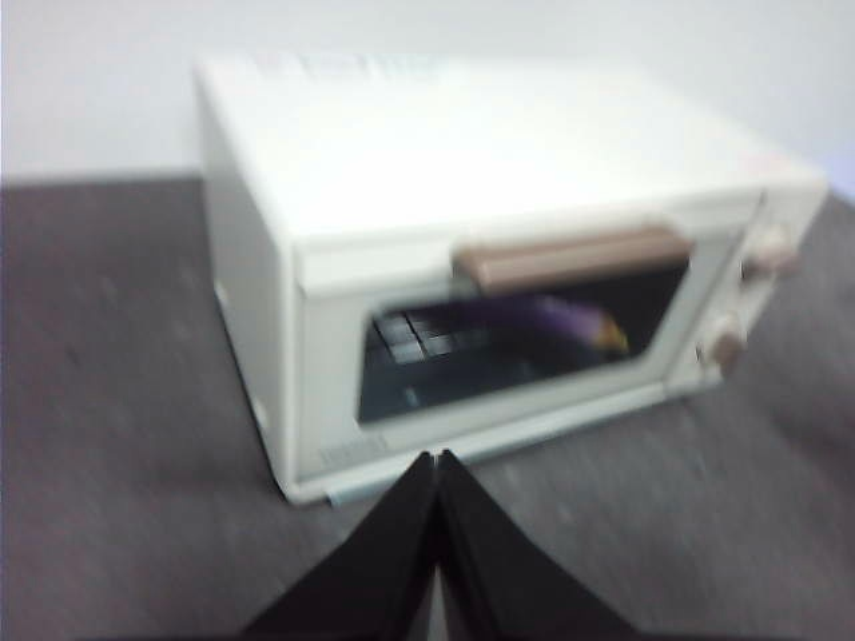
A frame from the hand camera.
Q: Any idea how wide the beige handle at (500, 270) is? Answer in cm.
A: I'd put it at 2.1 cm.
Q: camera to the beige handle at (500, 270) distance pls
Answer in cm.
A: Approximately 28.0 cm.
